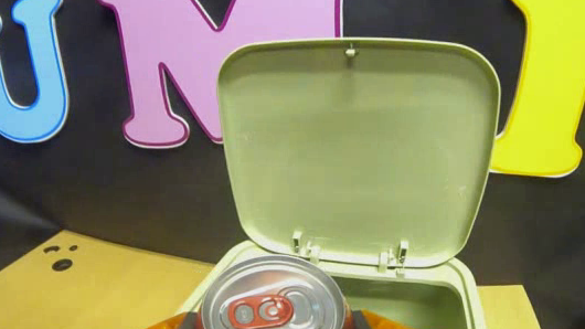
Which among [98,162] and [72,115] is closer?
[72,115]

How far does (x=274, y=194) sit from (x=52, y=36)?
466 mm

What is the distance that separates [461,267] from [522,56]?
0.900ft

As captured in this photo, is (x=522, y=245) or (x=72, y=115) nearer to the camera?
(x=522, y=245)

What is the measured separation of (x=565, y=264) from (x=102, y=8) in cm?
85.9

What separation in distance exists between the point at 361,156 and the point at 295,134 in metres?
0.05

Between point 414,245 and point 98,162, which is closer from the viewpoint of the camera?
point 414,245

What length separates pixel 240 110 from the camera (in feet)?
0.83

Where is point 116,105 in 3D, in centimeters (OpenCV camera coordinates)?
(-26.1, -10.1, 47.5)

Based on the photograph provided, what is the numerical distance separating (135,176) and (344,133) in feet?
1.41

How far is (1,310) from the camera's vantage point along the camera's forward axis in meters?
0.46

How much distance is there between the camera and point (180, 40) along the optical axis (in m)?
0.40

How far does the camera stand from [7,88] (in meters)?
0.48

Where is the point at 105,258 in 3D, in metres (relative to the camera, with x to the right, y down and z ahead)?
(-0.417, 0.240, 0.687)

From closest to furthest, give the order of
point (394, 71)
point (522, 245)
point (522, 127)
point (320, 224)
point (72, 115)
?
point (394, 71), point (320, 224), point (522, 127), point (522, 245), point (72, 115)

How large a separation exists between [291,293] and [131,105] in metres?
0.45

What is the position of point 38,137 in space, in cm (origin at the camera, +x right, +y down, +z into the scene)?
(-46.6, -5.9, 52.6)

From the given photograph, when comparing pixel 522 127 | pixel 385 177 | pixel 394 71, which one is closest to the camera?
pixel 394 71

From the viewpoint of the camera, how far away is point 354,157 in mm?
246

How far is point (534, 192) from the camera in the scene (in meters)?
0.40

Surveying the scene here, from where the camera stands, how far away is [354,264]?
0.932ft

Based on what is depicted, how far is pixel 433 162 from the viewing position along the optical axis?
0.757 feet

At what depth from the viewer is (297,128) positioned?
0.814 feet
